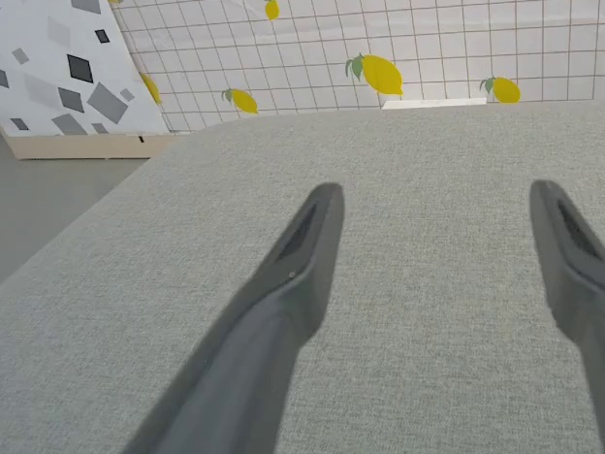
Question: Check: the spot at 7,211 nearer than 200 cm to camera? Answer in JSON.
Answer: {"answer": true}

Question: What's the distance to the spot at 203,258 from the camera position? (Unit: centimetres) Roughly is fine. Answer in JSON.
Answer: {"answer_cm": 34}

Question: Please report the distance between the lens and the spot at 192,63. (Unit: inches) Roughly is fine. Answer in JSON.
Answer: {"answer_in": 43}

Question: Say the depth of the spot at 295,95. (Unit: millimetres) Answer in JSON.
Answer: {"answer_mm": 1060}

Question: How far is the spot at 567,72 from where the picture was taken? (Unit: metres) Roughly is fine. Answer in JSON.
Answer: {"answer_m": 0.80}

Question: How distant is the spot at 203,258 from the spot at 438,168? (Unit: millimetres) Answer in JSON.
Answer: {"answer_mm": 175}

